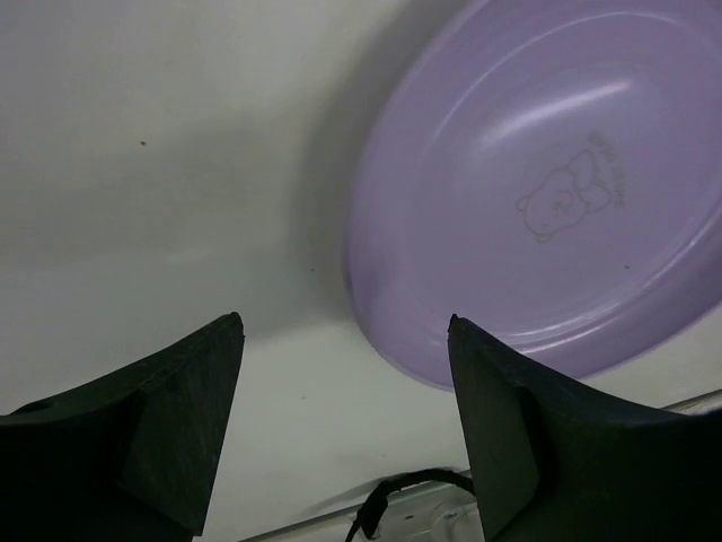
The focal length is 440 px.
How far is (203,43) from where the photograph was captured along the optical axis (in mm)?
133

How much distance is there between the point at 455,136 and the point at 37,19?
0.133m

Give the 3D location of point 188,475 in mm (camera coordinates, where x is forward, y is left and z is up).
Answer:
(103, 42, -48)

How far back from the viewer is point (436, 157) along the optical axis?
0.549ft

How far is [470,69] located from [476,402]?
10.9 centimetres

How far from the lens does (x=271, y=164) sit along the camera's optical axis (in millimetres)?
159

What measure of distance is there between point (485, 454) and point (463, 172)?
0.351 feet

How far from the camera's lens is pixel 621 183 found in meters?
0.189

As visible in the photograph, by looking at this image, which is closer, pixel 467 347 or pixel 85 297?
pixel 467 347

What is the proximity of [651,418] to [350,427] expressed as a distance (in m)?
0.222

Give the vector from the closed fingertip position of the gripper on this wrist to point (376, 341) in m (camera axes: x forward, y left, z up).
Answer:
(0.060, -0.012, -0.015)

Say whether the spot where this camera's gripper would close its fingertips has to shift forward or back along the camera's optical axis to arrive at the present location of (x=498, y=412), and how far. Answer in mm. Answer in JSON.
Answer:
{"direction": "back", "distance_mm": 53}

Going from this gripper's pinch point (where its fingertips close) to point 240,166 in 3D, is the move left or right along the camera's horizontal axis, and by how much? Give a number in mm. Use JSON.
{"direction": "left", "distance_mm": 38}

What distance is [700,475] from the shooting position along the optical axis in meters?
0.043

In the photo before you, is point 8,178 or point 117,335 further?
point 117,335

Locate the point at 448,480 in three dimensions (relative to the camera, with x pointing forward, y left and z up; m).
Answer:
(0.317, -0.060, -0.150)

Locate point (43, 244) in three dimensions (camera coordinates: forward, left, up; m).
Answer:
(0.162, 0.120, 0.010)

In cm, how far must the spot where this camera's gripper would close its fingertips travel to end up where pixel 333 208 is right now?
5.0

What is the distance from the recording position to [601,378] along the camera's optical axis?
282mm

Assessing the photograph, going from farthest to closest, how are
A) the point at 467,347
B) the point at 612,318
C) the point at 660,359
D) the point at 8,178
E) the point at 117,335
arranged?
1. the point at 660,359
2. the point at 612,318
3. the point at 117,335
4. the point at 8,178
5. the point at 467,347

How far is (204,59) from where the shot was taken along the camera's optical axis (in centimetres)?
13.5

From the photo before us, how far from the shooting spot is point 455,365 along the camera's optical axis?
14.0 cm

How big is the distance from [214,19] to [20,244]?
0.358 ft

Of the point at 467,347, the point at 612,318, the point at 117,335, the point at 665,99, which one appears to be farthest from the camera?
the point at 612,318

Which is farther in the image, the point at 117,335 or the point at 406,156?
the point at 117,335

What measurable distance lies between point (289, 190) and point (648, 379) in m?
0.273

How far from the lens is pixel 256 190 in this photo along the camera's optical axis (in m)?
0.164
